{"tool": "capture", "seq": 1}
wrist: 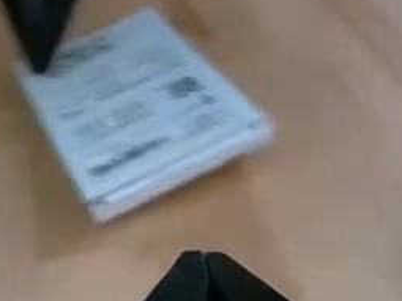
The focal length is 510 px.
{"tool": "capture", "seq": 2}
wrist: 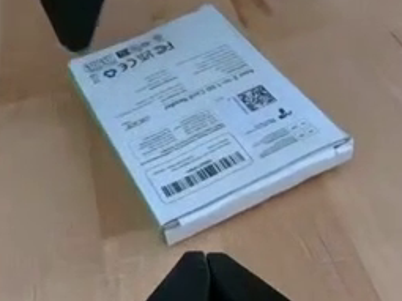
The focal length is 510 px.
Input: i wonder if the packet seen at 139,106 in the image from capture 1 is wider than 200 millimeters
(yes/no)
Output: No.
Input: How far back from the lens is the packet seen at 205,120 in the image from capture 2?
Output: Roughly 221 millimeters.
